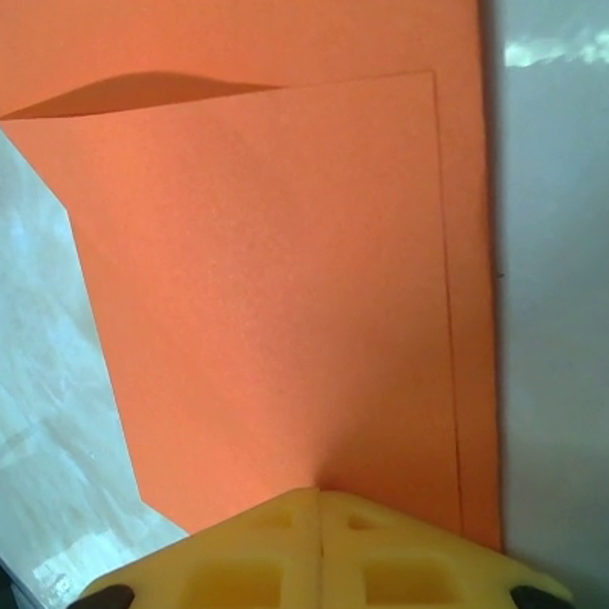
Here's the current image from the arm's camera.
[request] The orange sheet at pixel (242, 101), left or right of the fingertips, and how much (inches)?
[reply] Left 0.4 inches
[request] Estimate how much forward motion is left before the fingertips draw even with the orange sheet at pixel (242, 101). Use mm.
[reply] 6 millimeters
